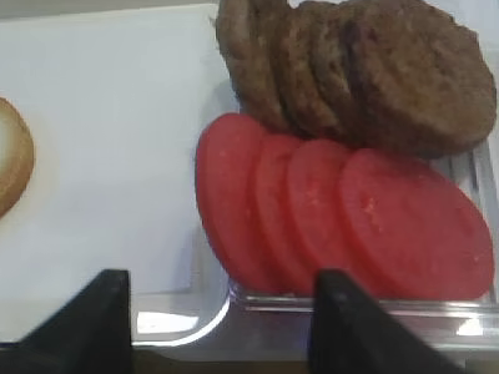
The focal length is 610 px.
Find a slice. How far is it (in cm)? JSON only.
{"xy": [423, 236], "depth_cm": 27.6}
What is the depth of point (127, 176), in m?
0.347
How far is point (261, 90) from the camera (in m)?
0.286
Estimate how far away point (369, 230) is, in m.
0.266
